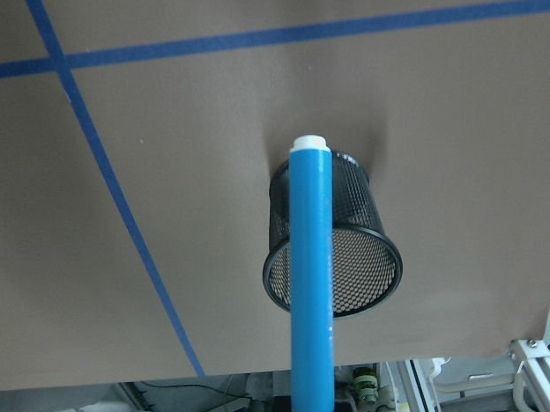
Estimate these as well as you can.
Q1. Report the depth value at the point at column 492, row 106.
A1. 293 mm

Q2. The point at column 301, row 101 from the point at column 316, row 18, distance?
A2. 57 mm

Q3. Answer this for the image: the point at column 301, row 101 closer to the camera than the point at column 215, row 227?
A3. Yes

